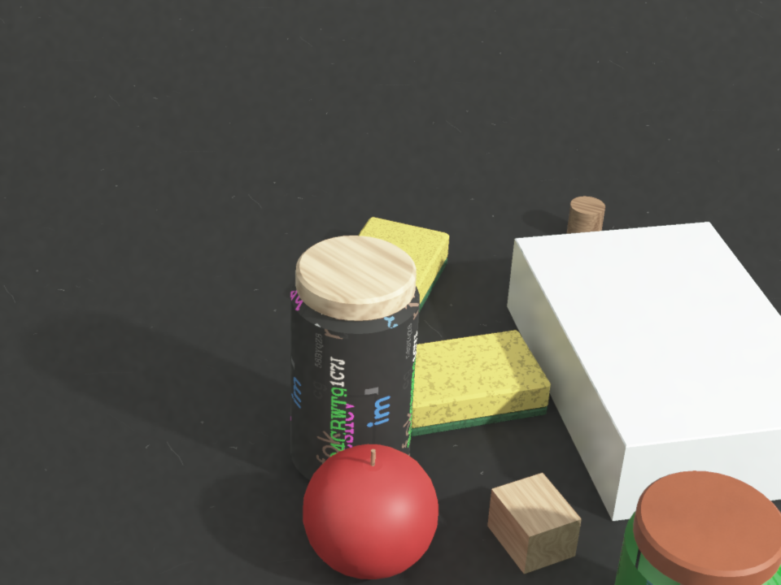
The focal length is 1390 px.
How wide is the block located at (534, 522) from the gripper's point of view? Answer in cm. 4.5 cm
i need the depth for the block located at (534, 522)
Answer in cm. 78.1 cm
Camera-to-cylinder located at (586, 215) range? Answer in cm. 105.6 cm
